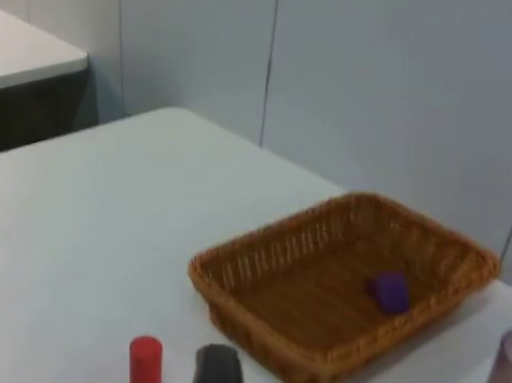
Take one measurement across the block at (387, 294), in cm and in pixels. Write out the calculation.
Actual size: about 3.9 cm
Edges: (374, 299), (408, 288)
Size in the image = sqrt((408 - 374)^2 + (299 - 288)^2) = 36 px
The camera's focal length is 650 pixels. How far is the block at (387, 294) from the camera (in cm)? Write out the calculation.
Depth = focal length * actual size / size in the image = 650 * 3.9 / 36 = 70.4 cm
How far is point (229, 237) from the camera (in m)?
0.832
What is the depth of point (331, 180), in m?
0.984
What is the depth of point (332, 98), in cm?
94.3
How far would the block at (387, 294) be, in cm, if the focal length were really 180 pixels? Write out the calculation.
Depth = focal length * actual size / size in the image = 180 * 3.9 / 36 = 19.5 cm
